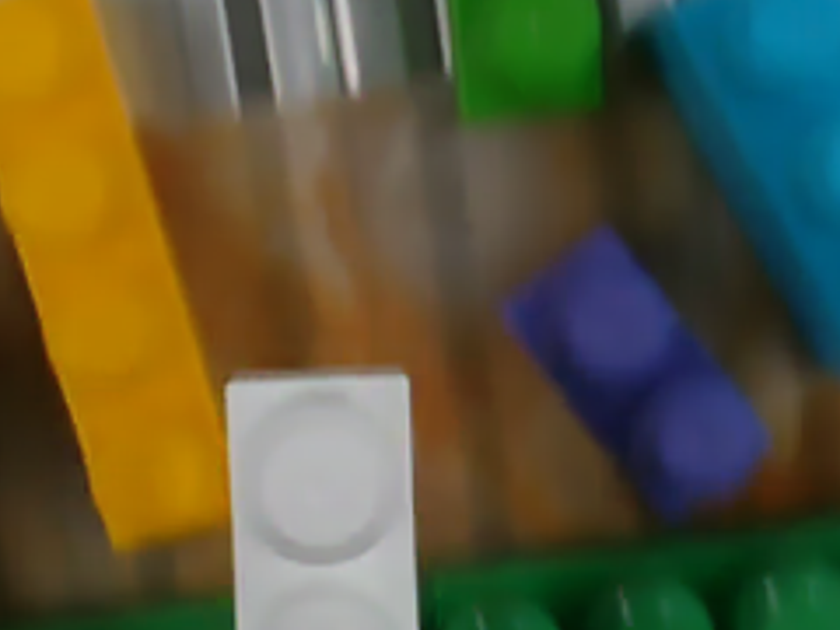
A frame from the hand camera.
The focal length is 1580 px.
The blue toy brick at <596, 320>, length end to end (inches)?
Around 2.4 inches
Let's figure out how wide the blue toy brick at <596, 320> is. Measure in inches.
Around 1.2 inches
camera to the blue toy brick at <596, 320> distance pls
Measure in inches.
Around 12.9 inches
